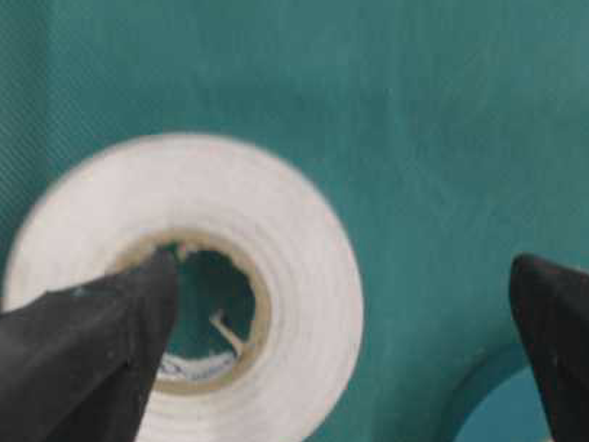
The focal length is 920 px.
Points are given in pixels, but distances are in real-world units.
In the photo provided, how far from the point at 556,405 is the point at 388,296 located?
80 millimetres

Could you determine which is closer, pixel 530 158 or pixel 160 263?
pixel 160 263

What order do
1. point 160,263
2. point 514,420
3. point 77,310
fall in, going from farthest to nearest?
point 514,420 > point 160,263 > point 77,310

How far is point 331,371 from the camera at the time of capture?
200 millimetres

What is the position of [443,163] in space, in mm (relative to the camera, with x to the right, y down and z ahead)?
(35, -14, 216)

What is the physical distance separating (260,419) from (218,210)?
0.153ft

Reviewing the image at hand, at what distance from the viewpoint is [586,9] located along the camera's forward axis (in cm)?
21.2

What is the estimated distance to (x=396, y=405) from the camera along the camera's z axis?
0.221 metres

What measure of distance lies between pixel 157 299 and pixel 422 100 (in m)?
0.091

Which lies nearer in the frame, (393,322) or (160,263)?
(160,263)

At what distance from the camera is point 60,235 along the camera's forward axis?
199 mm

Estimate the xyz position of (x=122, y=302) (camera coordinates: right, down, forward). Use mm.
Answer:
(-25, 12, 135)

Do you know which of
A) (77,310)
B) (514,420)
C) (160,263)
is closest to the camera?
(77,310)

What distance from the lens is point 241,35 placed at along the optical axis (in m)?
0.214

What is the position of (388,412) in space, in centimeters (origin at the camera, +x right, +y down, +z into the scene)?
(2.3, 4.6, 22.1)

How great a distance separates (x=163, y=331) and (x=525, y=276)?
0.062 metres

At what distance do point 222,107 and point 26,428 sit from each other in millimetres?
123

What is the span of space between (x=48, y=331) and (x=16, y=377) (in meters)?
0.017

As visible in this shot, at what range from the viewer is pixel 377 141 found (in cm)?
21.6

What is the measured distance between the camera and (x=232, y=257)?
0.200m

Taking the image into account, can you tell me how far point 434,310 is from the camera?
0.218 m

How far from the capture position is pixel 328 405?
201 mm
